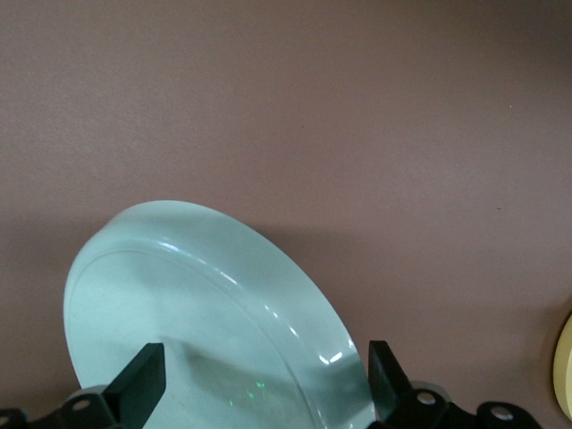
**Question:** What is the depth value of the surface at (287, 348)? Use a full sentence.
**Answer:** The distance between the camera and the surface at (287, 348) comes out to 0.118 m.

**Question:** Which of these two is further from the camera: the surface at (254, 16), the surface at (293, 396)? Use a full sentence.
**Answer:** Of the surface at (254, 16) and the surface at (293, 396), the camera is farther from the surface at (254, 16).

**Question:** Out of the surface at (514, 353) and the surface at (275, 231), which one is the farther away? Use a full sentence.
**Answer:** Of the surface at (514, 353) and the surface at (275, 231), the one sitting further away is the surface at (514, 353).

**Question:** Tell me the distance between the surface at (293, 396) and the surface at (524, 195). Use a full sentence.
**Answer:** The distance separating the surface at (293, 396) and the surface at (524, 195) is roughly 0.338 m.

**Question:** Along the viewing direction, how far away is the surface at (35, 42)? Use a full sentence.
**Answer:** The depth of the surface at (35, 42) is 0.195 m.

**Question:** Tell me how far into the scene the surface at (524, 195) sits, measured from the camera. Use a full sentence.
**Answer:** The range from the camera to the surface at (524, 195) is 0.348 m.

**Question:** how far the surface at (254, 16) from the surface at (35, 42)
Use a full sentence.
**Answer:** The distance from the surface at (254, 16) to the surface at (35, 42) is 0.133 m.

